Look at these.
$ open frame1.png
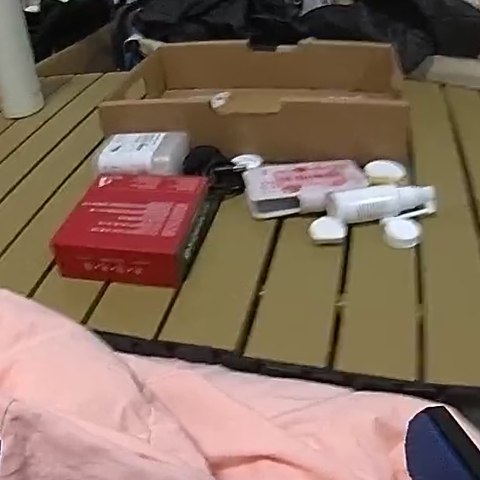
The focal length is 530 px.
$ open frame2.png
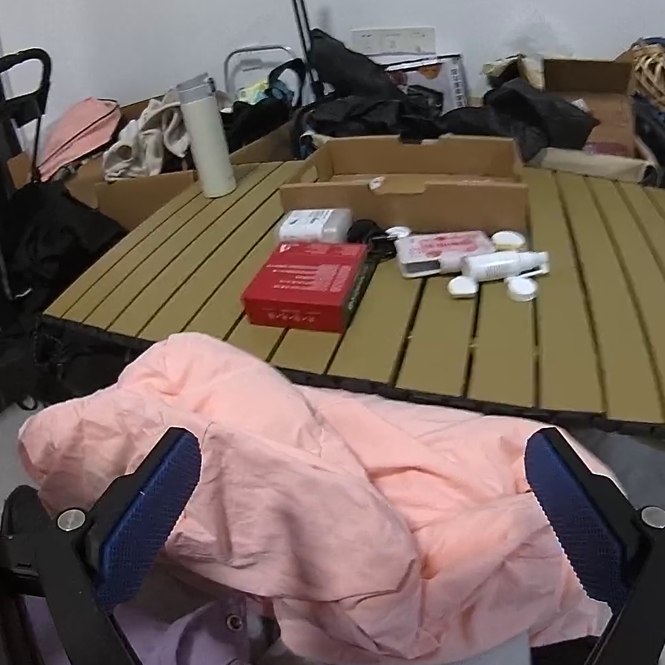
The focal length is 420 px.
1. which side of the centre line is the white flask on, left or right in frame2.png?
Left
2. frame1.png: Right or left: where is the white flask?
Left
